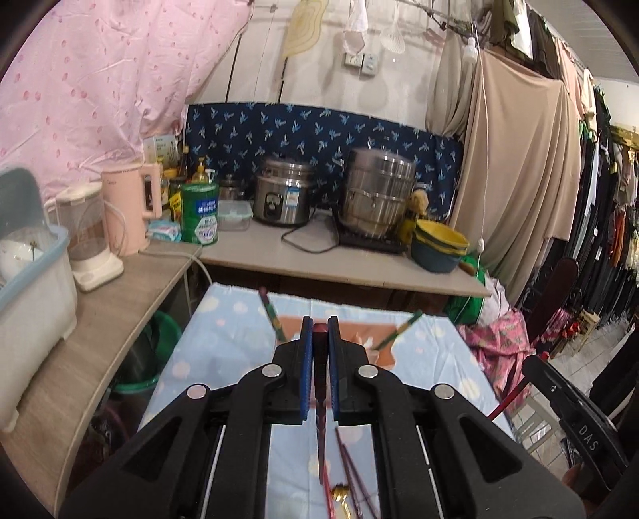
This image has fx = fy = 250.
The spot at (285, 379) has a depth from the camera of 3 inches.
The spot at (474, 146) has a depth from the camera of 37 inches.
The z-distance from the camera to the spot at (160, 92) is 26 inches.
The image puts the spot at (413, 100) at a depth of 42 inches.
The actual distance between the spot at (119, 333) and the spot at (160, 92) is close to 37 inches.
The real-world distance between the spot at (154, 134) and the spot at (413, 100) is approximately 52 inches.
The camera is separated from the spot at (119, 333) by 13 inches.
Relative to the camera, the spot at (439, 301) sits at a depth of 37 inches.
